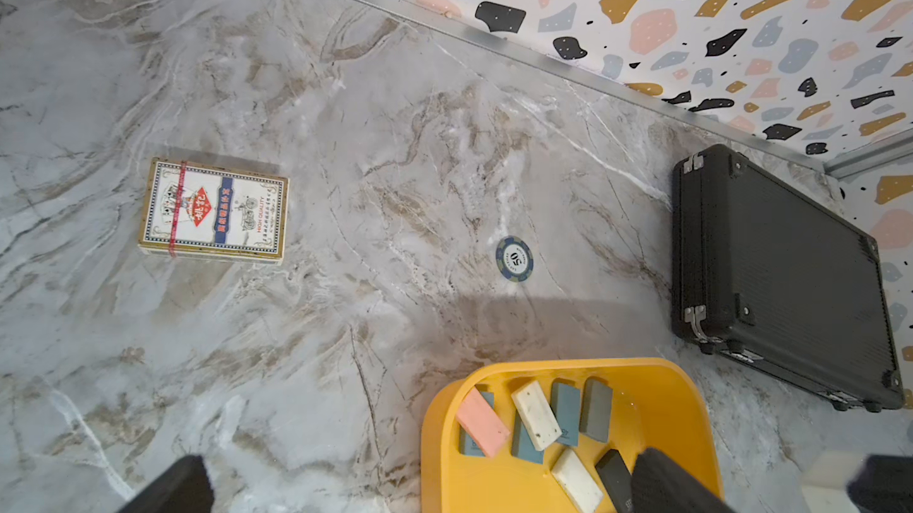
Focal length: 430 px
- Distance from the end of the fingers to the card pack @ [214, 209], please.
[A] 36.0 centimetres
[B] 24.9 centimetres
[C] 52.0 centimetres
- B
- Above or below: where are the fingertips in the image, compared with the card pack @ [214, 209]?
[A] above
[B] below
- B
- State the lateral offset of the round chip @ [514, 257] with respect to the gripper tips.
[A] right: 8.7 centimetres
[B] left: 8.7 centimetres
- A
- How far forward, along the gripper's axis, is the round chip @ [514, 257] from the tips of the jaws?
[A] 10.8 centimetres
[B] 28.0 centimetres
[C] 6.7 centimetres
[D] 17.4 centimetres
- B
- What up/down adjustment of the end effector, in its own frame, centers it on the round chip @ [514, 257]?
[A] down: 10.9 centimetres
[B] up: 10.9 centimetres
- A
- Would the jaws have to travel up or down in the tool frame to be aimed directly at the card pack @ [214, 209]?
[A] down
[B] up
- A
